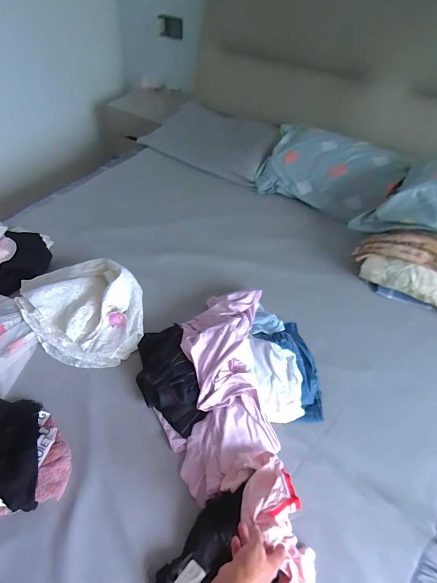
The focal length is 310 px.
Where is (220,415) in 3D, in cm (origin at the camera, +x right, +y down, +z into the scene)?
(0.0, 31.2, 74.3)

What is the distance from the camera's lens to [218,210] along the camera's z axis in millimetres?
1401

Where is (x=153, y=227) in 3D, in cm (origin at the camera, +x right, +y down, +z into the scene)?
(-27.6, -23.6, 129.1)

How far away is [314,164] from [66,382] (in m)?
1.286

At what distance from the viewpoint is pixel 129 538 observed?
0.587m

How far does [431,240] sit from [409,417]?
1.757 ft

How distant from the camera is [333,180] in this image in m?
1.424

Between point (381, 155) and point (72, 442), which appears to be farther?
point (381, 155)

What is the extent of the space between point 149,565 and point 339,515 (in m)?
0.428

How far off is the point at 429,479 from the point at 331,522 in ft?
0.842

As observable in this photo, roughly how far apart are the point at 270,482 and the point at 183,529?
225mm

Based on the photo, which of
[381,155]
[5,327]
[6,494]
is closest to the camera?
[6,494]

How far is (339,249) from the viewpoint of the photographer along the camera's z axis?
123.5 centimetres

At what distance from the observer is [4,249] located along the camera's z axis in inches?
39.19

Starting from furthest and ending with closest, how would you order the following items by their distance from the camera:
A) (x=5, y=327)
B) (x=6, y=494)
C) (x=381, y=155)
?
(x=381, y=155)
(x=5, y=327)
(x=6, y=494)

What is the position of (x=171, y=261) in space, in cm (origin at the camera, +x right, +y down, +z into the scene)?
(-18.8, -9.7, 118.5)

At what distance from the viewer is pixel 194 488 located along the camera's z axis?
25.86 inches

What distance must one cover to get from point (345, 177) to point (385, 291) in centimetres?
50.4

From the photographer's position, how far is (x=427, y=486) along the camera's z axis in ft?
2.413

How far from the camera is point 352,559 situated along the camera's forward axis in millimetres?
611

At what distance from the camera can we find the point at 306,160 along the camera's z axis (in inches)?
59.06

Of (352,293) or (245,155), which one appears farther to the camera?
(245,155)

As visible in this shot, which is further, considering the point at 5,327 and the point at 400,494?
the point at 5,327
